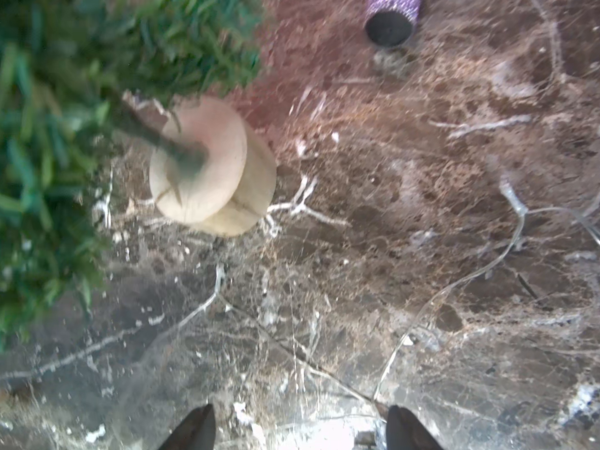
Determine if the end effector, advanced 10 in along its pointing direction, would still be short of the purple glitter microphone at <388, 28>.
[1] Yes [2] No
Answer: 2
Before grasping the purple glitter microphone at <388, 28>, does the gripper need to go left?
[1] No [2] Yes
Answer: 1
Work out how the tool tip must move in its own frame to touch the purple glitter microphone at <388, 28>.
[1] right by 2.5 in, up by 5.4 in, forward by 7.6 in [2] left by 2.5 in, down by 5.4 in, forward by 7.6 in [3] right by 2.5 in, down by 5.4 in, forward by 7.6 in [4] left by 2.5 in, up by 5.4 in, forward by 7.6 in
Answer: 1
